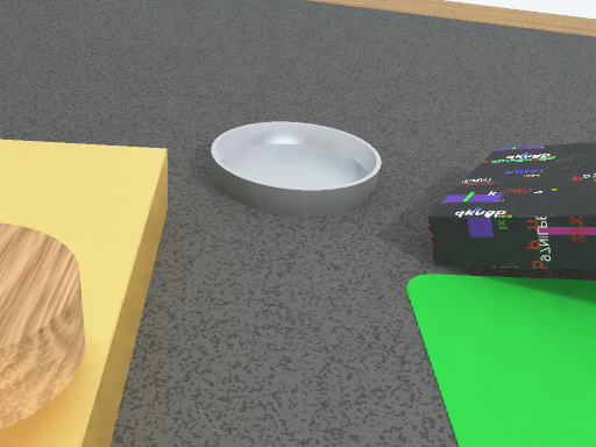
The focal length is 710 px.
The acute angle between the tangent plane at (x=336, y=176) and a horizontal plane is 0°.
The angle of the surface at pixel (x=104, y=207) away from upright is 90°.
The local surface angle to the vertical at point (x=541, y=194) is 71°.
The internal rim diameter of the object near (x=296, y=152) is 3 inches.
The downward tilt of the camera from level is 29°.
